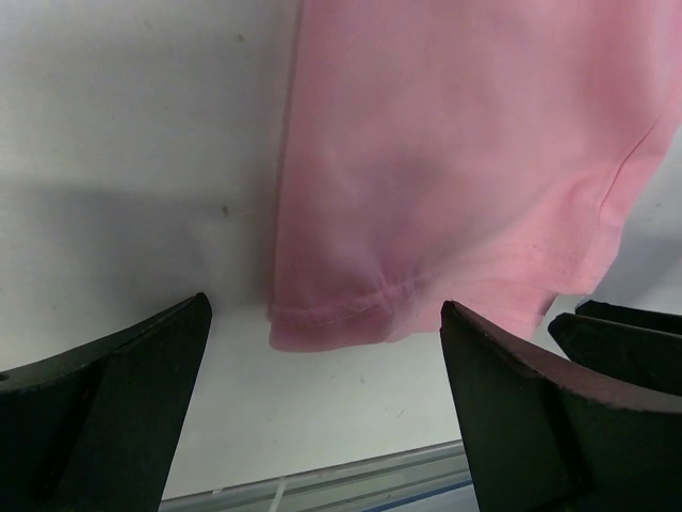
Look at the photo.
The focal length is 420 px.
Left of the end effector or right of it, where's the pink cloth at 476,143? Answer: Right
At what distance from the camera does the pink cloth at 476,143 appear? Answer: 6.3 inches
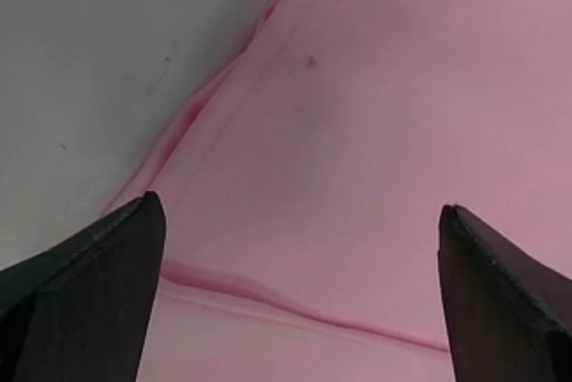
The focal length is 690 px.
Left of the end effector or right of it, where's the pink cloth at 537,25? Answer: Right
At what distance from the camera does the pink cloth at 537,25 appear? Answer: 9.5 inches
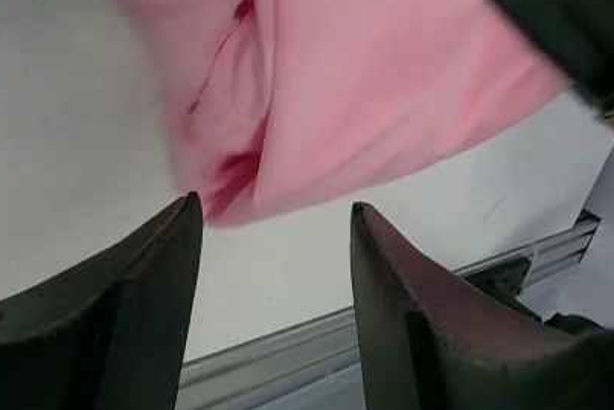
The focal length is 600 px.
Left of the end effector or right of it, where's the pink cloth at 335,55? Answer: Right
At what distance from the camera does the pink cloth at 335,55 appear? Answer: 10.4 inches
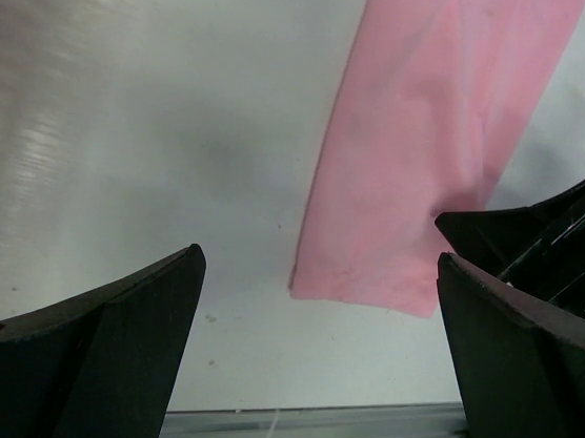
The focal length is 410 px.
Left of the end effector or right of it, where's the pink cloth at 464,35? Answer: Right
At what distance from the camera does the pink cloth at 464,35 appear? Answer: 12.3 inches
